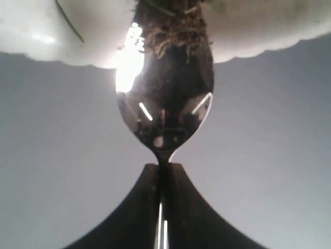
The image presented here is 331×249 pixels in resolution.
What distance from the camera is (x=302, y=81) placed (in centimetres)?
58.5

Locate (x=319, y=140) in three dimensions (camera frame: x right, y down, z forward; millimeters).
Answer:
(351, 61, 583)

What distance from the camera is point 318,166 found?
0.58 metres

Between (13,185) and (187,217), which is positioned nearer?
(187,217)

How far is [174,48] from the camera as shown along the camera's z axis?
4.08 inches

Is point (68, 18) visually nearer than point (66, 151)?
Yes

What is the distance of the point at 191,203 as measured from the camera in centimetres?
8.2

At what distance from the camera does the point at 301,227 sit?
0.58m

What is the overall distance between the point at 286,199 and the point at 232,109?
9.21 inches

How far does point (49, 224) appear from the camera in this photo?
1.798 ft

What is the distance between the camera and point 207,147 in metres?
0.57

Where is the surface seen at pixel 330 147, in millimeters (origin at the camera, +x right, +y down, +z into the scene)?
(374, 77, 582)

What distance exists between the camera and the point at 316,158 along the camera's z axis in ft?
1.91

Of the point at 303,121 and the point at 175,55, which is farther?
the point at 303,121

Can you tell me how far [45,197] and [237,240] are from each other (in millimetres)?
578

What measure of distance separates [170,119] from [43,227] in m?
0.56

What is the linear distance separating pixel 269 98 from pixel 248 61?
0.10 m
